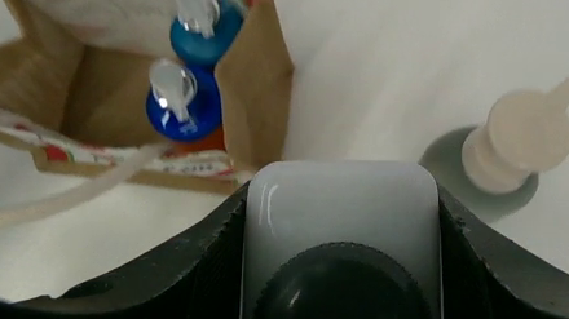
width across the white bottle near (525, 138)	2 in
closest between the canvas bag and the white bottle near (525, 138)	The white bottle
